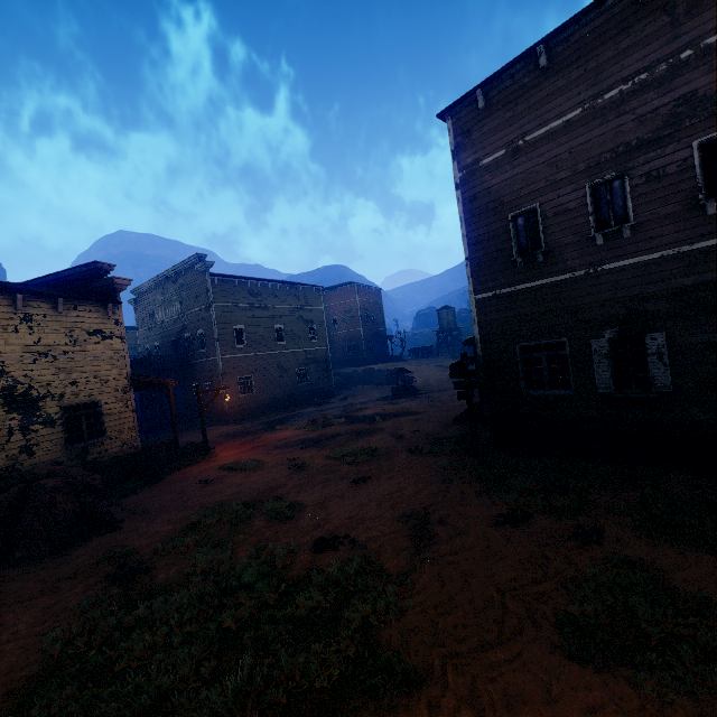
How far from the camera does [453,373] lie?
37.9 feet

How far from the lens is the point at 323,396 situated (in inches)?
1377

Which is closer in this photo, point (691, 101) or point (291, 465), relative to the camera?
point (691, 101)

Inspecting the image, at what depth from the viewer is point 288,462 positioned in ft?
45.4

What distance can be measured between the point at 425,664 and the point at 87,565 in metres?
7.59

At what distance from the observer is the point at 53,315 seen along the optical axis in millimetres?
12398

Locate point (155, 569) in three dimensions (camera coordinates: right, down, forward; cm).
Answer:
(-408, 424, 720)

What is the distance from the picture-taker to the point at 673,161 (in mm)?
7852

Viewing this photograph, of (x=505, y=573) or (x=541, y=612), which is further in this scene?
(x=505, y=573)

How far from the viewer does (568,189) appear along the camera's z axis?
9398 millimetres

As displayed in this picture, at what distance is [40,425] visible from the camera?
38.2 ft

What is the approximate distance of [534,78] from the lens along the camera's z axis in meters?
9.73

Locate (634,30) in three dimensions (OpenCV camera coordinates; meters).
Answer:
(6.25, -7.41, 8.11)

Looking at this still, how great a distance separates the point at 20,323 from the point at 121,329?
340 centimetres

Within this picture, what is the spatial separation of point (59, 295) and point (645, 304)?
57.8ft

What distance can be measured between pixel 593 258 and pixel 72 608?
1331cm

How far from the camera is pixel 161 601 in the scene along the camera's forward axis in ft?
19.5

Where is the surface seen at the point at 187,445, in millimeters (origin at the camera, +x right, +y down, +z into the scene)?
(-8288, 4212, 17391)

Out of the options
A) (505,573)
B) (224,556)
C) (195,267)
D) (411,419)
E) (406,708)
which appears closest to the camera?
(406,708)

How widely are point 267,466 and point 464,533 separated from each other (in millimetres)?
8716

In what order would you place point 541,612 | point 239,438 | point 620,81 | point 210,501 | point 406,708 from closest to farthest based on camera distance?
point 406,708 → point 541,612 → point 620,81 → point 210,501 → point 239,438

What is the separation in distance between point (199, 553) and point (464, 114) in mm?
13981

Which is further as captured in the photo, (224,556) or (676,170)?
(676,170)
